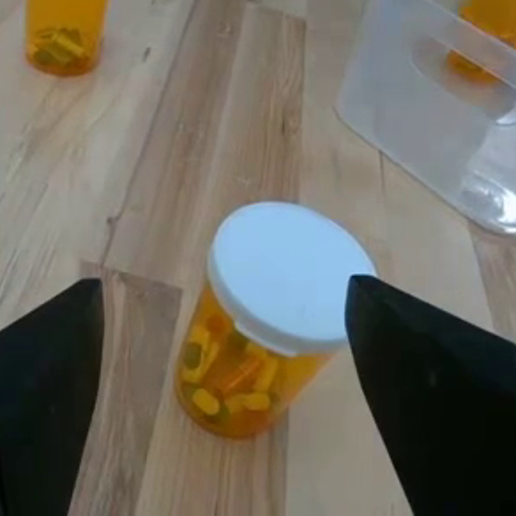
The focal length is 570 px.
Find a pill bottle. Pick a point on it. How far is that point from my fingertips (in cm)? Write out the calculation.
Where the fingertips would meet: at (232, 303), depth ≈ 11.0 cm
Pill bottle: at (267, 333), depth ≈ 14.2 cm
Forward = object depth - fingertip depth = 14.2 - 11.0 = 3.2 cm
Right of the fingertips ≈ 1.2 cm
Down from the fingertips ≈ 1.3 cm
Straight-line distance = √(forward² + right² + down²) = √(3.2² + 1.2² + 1.3²) = 3.7 cm
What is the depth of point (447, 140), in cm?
28.1
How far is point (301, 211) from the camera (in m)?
0.168
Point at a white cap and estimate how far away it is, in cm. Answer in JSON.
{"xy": [287, 257], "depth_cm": 15.6}
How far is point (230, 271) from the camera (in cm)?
14.8
